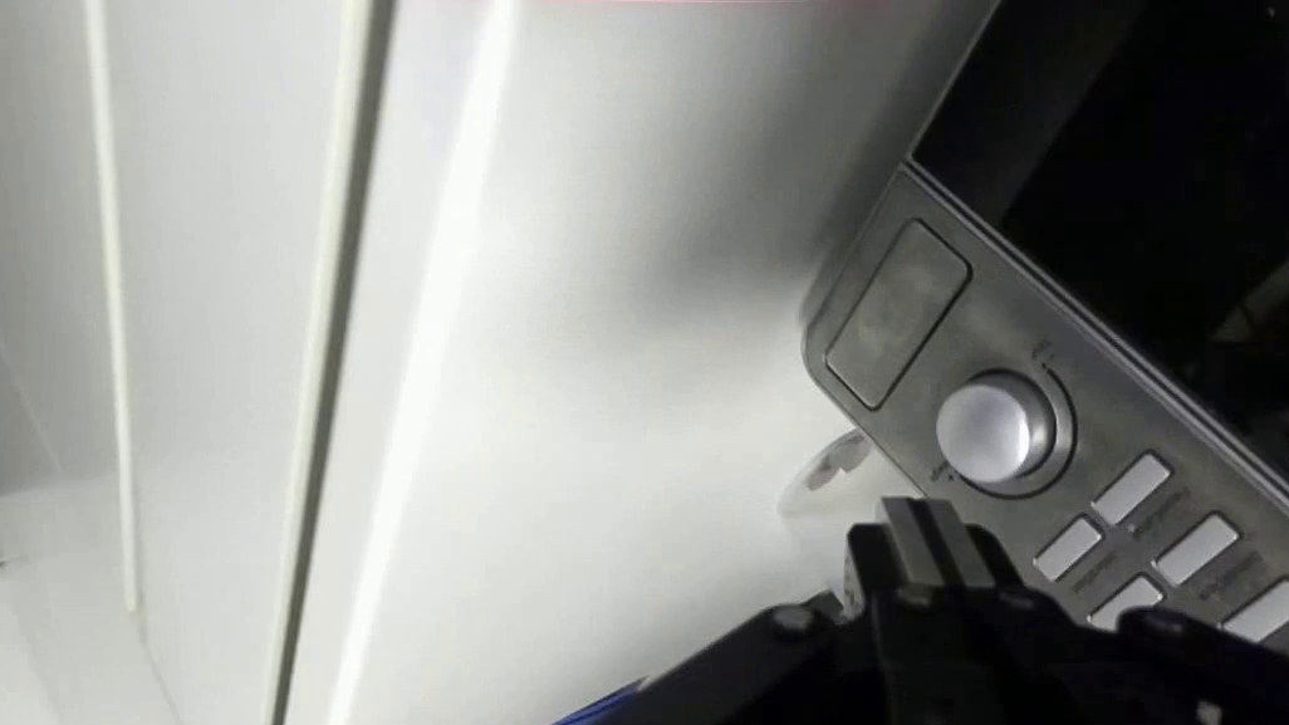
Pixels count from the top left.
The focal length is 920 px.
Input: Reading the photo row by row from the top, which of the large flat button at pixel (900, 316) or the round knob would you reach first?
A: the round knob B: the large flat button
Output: B
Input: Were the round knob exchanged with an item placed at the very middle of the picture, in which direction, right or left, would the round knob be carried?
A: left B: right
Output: A
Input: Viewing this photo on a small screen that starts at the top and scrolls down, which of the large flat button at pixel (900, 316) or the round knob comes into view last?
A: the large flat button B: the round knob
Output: B
